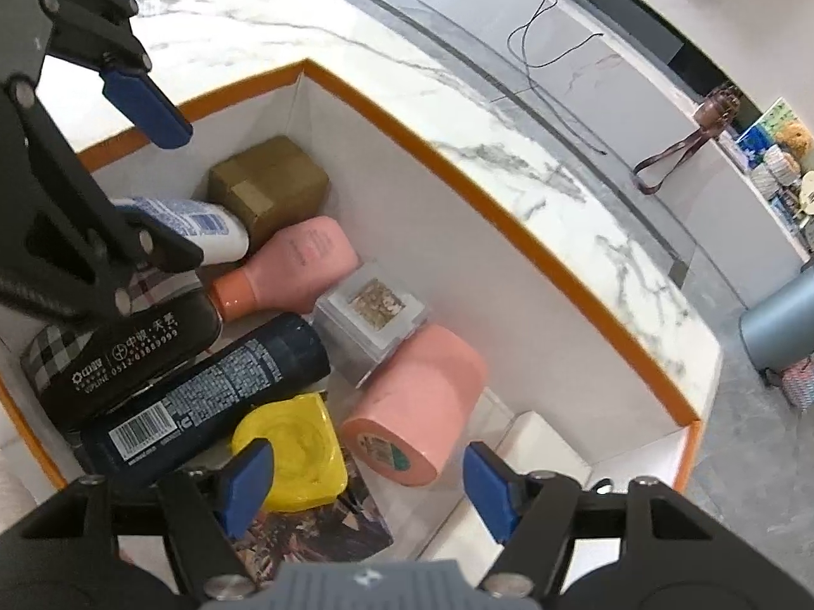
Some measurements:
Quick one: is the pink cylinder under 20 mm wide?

no

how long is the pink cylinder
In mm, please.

84

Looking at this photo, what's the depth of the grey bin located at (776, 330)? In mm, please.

1088

